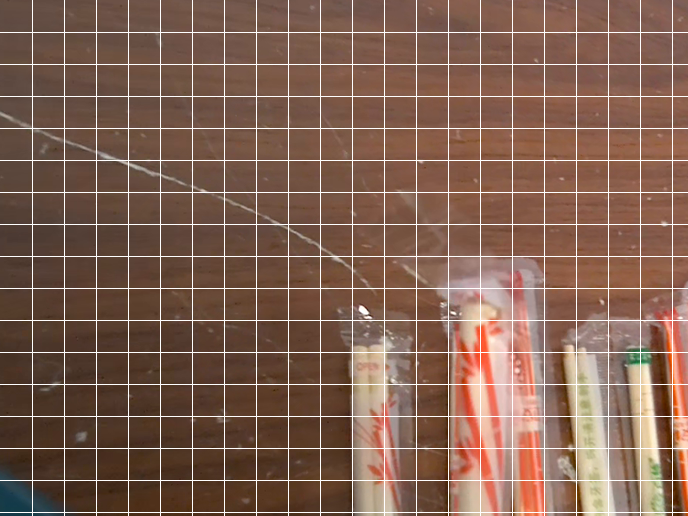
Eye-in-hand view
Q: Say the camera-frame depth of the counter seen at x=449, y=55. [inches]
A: 8.0 in
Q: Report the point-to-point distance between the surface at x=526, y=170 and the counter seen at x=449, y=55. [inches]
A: 1.9 in
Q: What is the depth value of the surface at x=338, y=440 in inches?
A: 6.1 in
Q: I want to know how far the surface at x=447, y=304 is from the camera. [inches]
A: 6.8 in
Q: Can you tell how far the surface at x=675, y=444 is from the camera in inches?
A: 6.7 in
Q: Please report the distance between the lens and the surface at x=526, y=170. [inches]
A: 7.7 in
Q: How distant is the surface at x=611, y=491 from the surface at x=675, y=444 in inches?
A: 1.5 in
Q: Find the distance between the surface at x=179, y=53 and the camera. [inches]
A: 7.2 in
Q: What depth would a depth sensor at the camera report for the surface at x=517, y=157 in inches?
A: 7.8 in
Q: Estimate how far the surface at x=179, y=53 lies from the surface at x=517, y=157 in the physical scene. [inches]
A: 4.6 in
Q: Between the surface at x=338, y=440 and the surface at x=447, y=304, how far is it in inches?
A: 2.2 in
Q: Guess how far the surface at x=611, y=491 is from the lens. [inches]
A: 6.2 in
